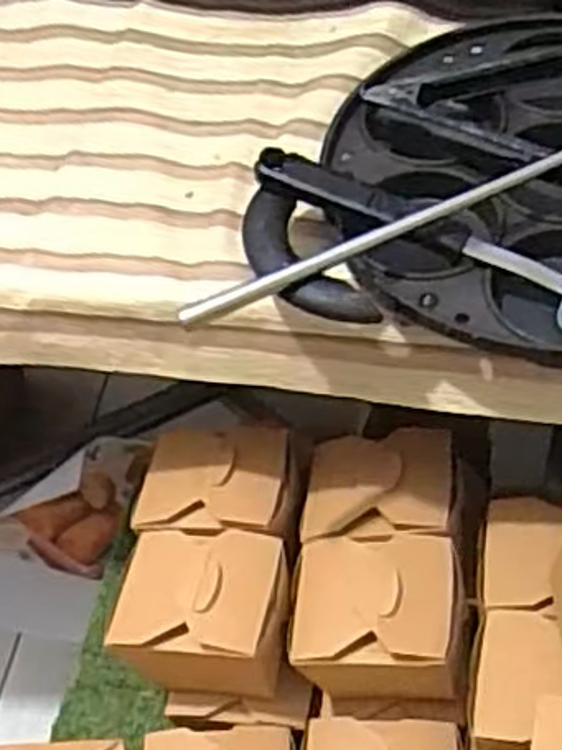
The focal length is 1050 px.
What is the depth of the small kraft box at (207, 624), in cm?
68.3
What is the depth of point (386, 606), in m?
0.62
